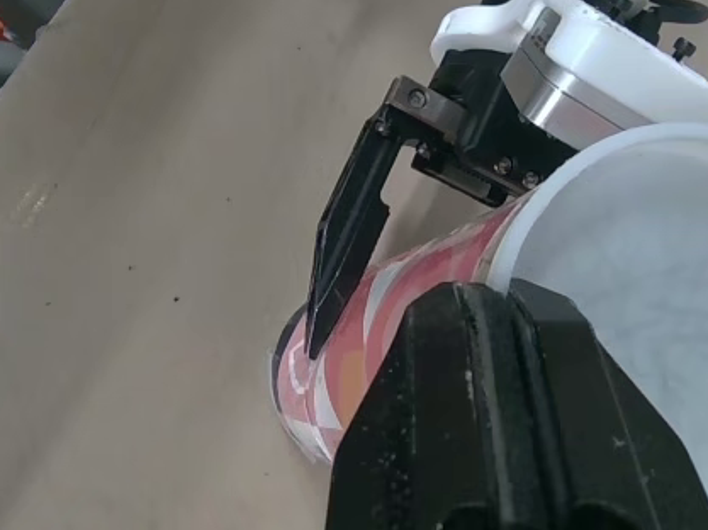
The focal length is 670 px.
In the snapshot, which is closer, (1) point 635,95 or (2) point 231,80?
(1) point 635,95

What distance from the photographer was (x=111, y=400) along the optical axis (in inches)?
8.56

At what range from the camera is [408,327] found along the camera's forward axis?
79 mm

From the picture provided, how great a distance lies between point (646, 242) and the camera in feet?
0.361

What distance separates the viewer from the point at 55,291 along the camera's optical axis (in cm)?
21.9

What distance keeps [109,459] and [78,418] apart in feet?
0.051

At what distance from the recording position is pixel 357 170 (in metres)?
0.177

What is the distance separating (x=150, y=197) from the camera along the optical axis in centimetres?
23.1

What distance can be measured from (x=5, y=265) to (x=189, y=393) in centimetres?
6.9

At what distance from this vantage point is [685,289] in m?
0.111

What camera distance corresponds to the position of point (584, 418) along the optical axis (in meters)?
0.063

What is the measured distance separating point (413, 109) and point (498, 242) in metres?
0.084

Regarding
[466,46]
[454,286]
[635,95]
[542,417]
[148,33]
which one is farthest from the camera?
[148,33]

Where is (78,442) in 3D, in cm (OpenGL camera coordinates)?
(-8.3, -5.4, -21.3)

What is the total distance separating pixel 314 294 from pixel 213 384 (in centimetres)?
6.7

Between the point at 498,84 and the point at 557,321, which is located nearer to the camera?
the point at 557,321

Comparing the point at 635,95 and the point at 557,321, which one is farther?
the point at 635,95

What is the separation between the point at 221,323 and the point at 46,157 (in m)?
0.078

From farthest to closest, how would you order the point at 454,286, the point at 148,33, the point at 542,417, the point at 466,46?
1. the point at 148,33
2. the point at 466,46
3. the point at 454,286
4. the point at 542,417

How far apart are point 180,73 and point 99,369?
10.5 cm

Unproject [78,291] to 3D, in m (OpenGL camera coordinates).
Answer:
(-0.086, -0.008, -0.220)

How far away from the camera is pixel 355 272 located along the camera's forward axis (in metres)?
0.180

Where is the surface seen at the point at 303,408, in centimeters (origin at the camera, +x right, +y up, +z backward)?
(-1.4, -4.1, -19.5)
